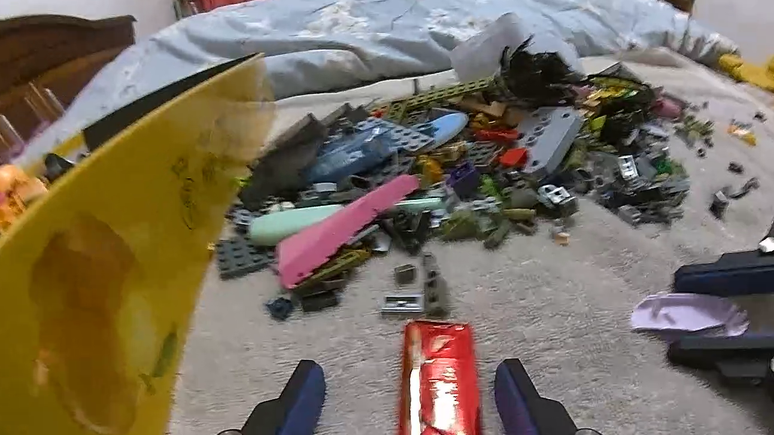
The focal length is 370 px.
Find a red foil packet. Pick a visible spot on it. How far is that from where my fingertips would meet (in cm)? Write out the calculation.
Where the fingertips would meet: at (411, 369), depth ~ 13.1 cm
Red foil packet: at (440, 407), depth ~ 10.7 cm
Forward = object depth - fingertip depth = 10.7 - 13.1 = -2.4 cm
Right of the fingertips ~ 0.9 cm
Down from the fingertips ~ 0.6 cm
Distance = sqrt(forward**2 + right**2 + down**2) = sqrt((-2.4)**2 + 0.9**2 + 0.6**2) = 2.6 cm
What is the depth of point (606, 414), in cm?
9.8
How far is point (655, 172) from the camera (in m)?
0.188
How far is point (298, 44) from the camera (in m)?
0.507
